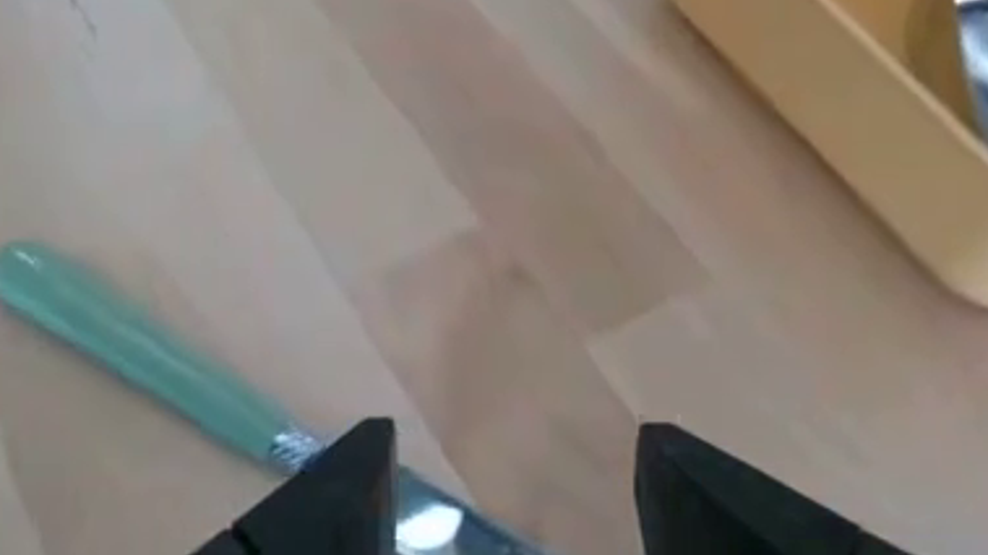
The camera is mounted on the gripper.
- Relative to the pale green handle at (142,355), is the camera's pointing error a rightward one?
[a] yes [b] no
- [a] yes
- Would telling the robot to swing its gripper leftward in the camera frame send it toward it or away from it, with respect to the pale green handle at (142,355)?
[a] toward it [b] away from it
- [a] toward it
